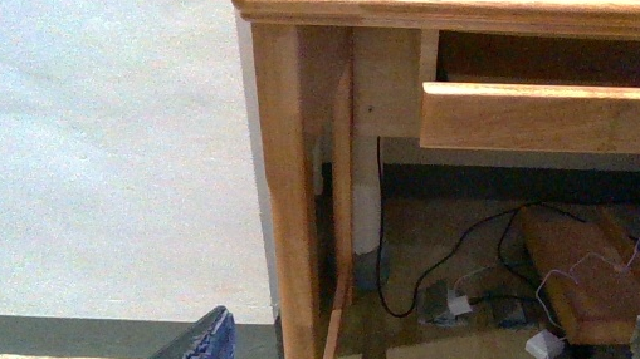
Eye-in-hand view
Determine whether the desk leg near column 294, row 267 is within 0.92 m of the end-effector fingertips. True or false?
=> true
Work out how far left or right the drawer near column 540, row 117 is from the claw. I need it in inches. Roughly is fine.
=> right: 4 in
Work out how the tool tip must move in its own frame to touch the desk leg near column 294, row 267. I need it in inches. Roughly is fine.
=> left: 4 in, down: 9 in, forward: 13 in
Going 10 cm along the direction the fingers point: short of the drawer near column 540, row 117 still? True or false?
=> true
